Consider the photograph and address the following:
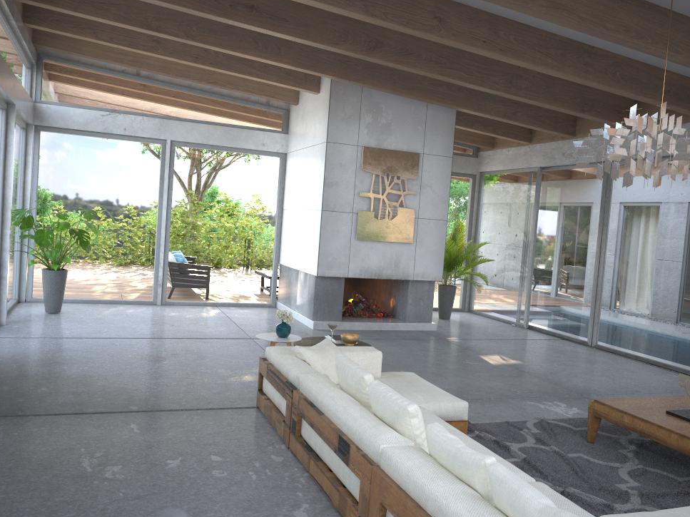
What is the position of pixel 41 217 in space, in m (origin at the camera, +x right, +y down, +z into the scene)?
(-4.64, -0.63, 9.68)

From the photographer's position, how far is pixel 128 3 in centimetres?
732

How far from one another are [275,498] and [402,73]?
255 inches

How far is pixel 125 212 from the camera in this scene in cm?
1010

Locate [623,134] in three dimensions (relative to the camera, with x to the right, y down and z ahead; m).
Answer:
(1.70, -0.76, 3.84)

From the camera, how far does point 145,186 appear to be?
10.2 metres

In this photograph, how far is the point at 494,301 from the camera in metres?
11.6

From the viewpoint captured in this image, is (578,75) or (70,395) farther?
(578,75)

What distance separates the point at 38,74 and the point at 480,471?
368 inches

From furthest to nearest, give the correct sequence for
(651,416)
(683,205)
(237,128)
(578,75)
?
(237,128), (683,205), (578,75), (651,416)

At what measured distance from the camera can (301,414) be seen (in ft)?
13.3

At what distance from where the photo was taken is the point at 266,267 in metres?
11.0

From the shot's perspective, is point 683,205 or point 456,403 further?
point 683,205

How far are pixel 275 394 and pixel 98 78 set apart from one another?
23.5 ft

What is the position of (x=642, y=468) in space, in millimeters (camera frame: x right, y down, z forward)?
(2051, 1451, 4359)

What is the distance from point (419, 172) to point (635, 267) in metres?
3.31

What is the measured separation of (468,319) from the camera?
11.4 meters

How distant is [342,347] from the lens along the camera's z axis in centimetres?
528

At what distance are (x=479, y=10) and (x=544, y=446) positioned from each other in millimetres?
4194

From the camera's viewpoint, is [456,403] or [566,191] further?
[566,191]

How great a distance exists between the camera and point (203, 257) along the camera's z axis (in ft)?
34.7

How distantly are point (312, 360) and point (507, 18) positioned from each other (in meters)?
4.09

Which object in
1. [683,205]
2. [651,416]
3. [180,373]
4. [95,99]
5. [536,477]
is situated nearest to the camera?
[536,477]
